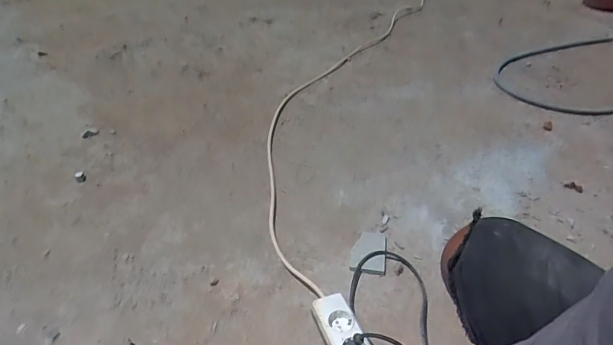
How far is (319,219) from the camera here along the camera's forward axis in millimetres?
948

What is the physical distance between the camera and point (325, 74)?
1602 millimetres

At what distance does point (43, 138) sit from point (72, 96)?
26.6 centimetres

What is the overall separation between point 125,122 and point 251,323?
829mm

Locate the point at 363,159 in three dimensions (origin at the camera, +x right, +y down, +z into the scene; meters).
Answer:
(0.147, -0.033, 1.127)

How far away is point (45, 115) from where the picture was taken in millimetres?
1335

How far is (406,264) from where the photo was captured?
845 mm

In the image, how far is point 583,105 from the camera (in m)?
1.25

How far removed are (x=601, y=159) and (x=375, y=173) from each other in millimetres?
568

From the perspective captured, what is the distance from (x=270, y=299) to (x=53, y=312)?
1.247 feet

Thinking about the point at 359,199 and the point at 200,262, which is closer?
the point at 200,262

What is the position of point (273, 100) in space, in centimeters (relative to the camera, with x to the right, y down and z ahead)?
(-11.2, -24.2, 146.4)

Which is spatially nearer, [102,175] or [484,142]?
[102,175]

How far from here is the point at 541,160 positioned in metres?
1.08

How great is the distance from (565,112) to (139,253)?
1.19m

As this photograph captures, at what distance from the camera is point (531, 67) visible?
1.46 metres

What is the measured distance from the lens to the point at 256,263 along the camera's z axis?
2.804 feet

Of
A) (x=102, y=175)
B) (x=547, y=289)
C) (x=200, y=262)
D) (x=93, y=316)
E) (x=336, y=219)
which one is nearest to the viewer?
(x=547, y=289)

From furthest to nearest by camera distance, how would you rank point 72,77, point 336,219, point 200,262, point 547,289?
point 72,77
point 336,219
point 200,262
point 547,289

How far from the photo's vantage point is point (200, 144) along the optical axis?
1.21 metres

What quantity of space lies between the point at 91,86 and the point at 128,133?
368 millimetres

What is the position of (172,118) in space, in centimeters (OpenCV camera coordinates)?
(-40.8, -16.3, 131.9)

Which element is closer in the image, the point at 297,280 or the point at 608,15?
the point at 297,280
